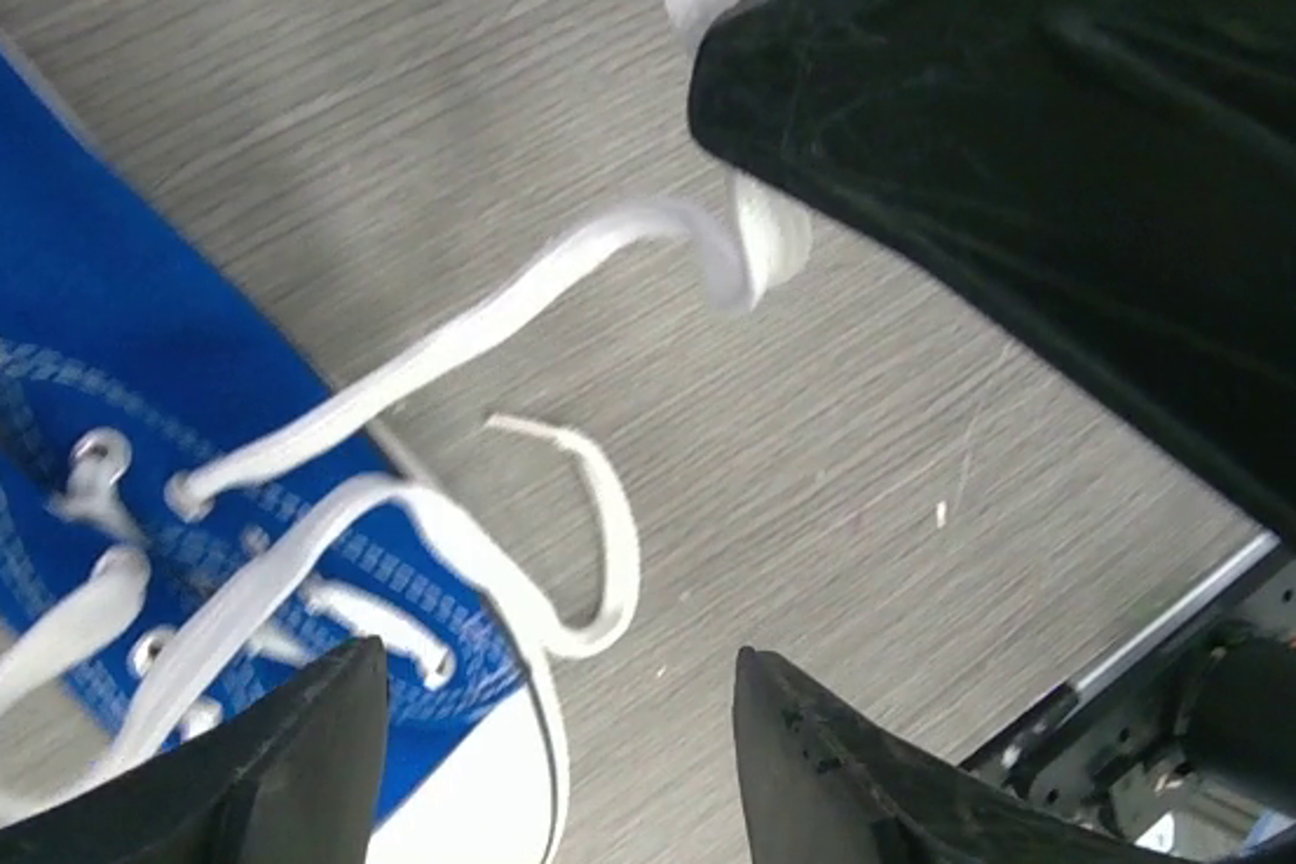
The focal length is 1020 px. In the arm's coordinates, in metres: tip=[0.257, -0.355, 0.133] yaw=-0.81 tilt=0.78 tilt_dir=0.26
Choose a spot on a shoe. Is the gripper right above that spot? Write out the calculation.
Shoe: pixel (169, 502)
Where the gripper would land: (394, 551)
Error right in the picture ≈ -0.046 m
Error up in the picture ≈ 0.017 m
Picture right, in the arm's axes = (cos(yaw), sin(yaw)) = (cos(-0.81), sin(-0.81)) = (0.689, -0.724)
Picture up, in the arm's axes = (-sin(yaw), cos(yaw)) = (0.724, 0.689)
Move = error right × picture right + error up × picture up = -0.046 × (0.689, -0.724) + 0.017 × (0.724, 0.689) = (-0.019, 0.045) m
Goal = tip + move = (0.257, -0.355) + (-0.019, 0.045) = (0.238, -0.310) m
Distance to move = √((-0.019)² + 0.045²) = 0.049 m
Lined up (within 0.02 m)? 0.049 ≥ 0.02, so no
